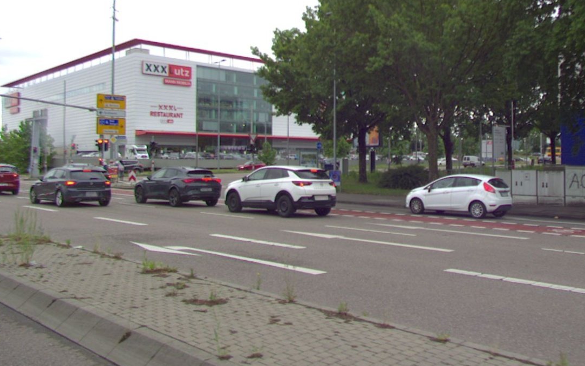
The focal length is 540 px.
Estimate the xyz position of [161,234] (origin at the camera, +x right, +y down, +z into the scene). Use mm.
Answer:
(-2871, 1088, 12766)

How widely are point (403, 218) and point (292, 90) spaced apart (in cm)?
1964

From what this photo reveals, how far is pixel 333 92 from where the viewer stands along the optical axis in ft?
101

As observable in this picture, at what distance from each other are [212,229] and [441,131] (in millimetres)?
16241

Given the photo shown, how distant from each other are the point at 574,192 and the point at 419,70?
35.1ft

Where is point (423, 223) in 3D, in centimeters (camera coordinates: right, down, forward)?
(390, 117, 1572)

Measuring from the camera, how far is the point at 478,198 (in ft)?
56.1

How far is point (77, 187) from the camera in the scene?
2055 centimetres

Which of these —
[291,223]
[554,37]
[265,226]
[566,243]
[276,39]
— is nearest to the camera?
[566,243]

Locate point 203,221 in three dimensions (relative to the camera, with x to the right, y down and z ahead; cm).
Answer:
(-251, 105, 1622)

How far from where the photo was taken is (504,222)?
16325 mm

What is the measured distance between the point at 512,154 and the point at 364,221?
33.3 meters

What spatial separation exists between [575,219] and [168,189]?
1506cm

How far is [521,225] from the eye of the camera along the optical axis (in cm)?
1480

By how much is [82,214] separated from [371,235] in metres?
10.7

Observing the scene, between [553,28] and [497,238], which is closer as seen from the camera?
[497,238]

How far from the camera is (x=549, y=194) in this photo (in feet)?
69.3

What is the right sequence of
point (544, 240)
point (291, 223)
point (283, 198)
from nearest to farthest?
point (544, 240) < point (291, 223) < point (283, 198)

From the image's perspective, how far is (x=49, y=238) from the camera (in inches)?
458

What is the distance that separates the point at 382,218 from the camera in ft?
57.0

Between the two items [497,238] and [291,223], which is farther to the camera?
[291,223]

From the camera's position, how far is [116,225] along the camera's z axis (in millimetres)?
14880

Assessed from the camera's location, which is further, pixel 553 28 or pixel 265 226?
pixel 553 28
